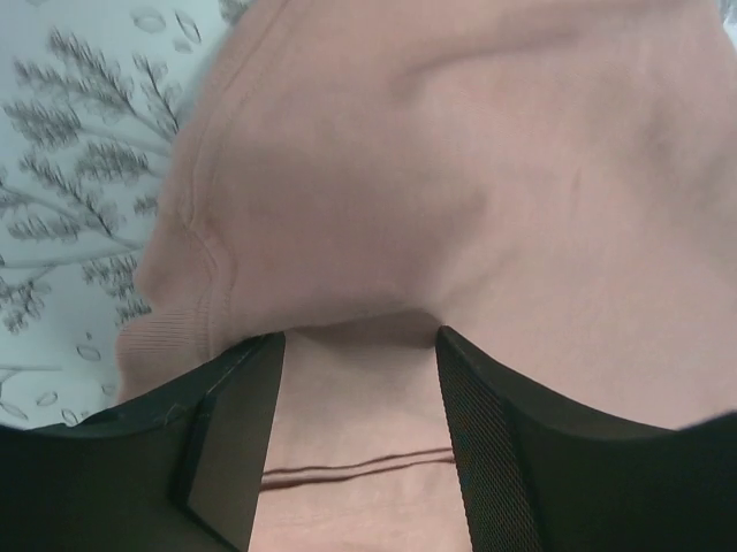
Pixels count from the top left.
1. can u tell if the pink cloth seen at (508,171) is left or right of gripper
Right!
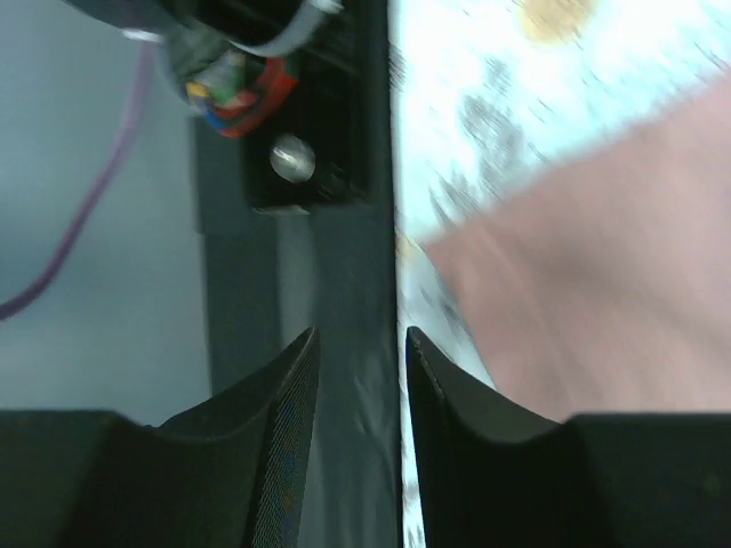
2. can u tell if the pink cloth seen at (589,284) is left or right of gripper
Right!
